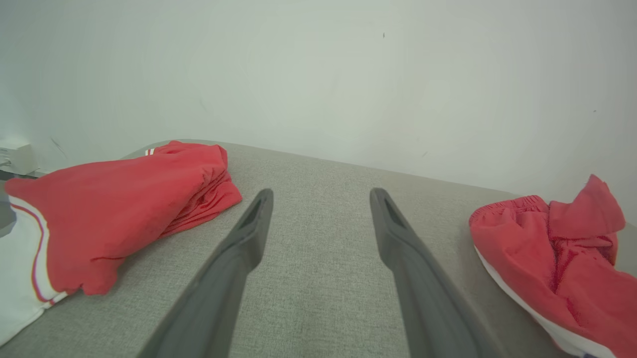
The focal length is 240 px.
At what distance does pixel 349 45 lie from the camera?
1.713 feet

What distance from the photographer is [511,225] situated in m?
0.229

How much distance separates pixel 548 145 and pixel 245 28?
789mm

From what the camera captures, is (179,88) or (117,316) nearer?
(117,316)

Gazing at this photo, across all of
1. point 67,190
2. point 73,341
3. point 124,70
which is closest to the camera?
point 73,341

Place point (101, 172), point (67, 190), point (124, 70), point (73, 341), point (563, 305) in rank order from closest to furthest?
point (73, 341), point (563, 305), point (67, 190), point (101, 172), point (124, 70)

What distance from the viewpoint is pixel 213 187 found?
0.902 ft

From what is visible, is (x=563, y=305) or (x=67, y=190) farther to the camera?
(x=67, y=190)

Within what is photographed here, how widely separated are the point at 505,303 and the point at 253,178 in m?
0.324

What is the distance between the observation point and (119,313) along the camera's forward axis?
171 millimetres

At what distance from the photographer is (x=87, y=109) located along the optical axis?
60.8 centimetres

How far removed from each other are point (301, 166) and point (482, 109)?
0.469 m

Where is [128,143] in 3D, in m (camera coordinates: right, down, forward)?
(-0.517, -0.078, 0.645)

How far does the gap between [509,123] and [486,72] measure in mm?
145

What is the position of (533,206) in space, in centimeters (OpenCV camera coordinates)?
(27.9, 4.4, 30.2)

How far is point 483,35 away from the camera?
50.0 cm

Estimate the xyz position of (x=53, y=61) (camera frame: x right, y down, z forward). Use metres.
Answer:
(-0.659, -0.276, 0.559)

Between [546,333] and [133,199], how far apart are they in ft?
1.263

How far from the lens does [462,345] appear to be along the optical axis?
50 mm

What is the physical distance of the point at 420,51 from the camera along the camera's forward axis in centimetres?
52.0

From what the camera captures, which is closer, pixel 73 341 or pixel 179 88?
pixel 73 341

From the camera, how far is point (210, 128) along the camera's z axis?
2.019 feet

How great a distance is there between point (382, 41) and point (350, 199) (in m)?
0.380
